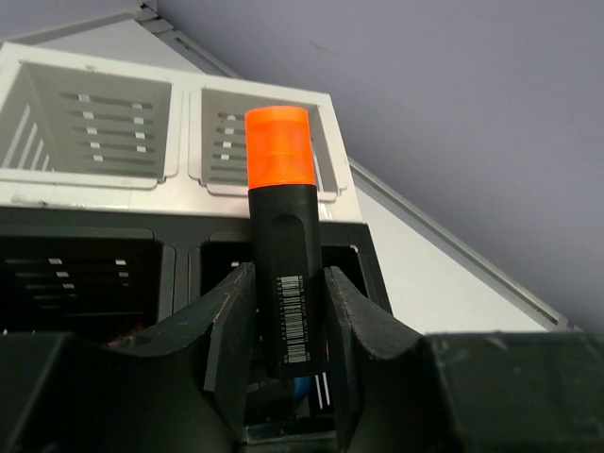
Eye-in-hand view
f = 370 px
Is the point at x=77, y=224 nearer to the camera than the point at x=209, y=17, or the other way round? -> Closer: the point at x=77, y=224
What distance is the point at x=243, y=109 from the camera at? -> 234 mm or so.
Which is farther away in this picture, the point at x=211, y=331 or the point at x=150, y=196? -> The farther one is the point at x=150, y=196.
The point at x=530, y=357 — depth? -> It's 33 mm away.
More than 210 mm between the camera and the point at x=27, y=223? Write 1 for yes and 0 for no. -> 0
